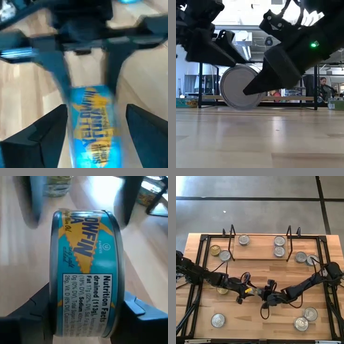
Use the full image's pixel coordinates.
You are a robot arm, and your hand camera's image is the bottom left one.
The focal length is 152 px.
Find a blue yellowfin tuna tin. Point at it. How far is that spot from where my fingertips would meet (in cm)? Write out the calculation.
Where the fingertips would meet: pixel (81, 286), depth ≈ 10.9 cm
Blue yellowfin tuna tin: pixel (84, 269), depth ≈ 6.7 cm
Ahead = object depth − fingertip depth = 6.7 − 10.9 = -4.2 cm
Right of the fingertips ≈ -0.2 cm
Down from the fingertips ≈ -1.4 cm
Distance = √(ahead² + right² + down²) = √((-4.2)² + (-0.2)² + (-1.4)²) = 4.4 cm
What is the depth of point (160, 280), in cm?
21.2
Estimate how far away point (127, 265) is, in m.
0.213
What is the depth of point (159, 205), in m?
0.359
